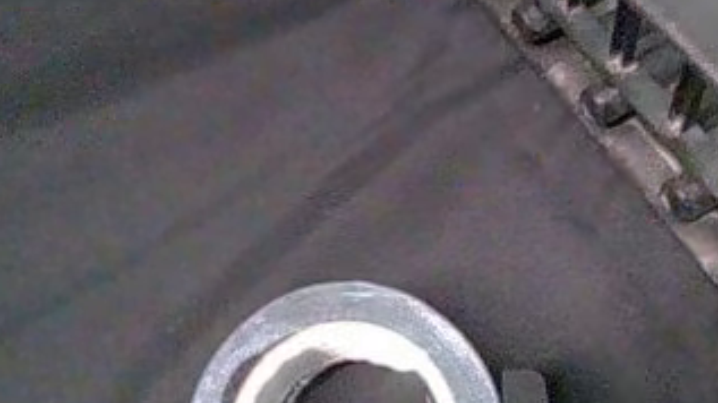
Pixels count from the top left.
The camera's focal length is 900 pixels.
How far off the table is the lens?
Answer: about 19.7 cm
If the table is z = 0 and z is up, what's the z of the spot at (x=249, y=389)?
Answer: about 2.0 cm
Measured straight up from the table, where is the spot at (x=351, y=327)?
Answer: about 2.1 cm
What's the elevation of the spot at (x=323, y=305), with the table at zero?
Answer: about 2.0 cm
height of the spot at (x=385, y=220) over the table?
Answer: about 0.0 cm
